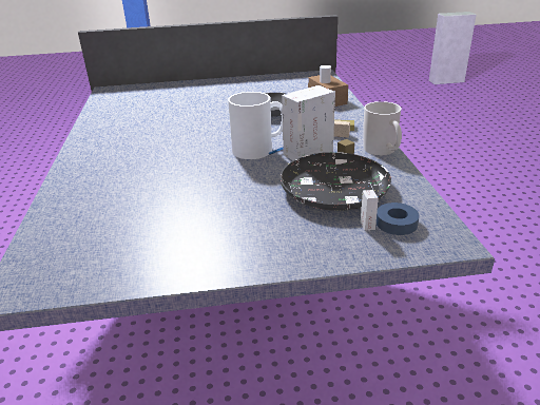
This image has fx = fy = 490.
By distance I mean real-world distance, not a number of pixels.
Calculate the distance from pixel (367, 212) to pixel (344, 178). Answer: 166 mm.
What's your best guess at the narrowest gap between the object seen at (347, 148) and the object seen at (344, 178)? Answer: 36 mm.
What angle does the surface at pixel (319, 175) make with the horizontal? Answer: 0°.
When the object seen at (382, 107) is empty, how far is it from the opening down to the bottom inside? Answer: 87 mm.
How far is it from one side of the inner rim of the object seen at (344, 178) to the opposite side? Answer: 192 mm.
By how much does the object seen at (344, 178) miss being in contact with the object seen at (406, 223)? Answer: 15 mm.
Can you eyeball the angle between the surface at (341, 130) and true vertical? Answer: 2°.
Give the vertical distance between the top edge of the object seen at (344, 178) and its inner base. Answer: 21 mm.
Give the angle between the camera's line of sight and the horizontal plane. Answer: 31°.
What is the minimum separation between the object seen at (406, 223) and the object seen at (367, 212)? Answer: 6 mm.
